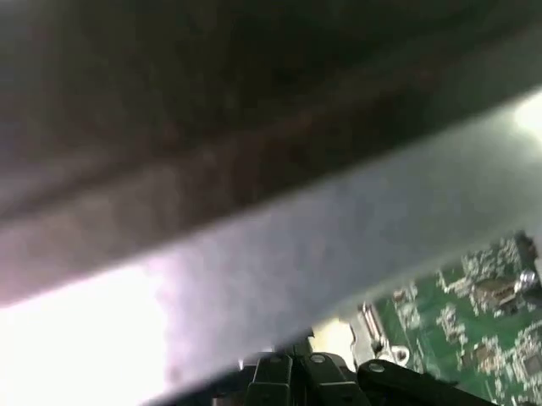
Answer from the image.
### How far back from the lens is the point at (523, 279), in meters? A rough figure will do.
about 0.19 meters

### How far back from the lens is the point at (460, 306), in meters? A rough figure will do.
about 0.19 meters

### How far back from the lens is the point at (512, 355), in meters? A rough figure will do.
about 0.20 meters

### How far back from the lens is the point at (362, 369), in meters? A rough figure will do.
about 0.11 meters

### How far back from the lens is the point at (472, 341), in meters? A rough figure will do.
about 0.19 meters

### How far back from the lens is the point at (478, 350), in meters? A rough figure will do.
about 0.19 meters

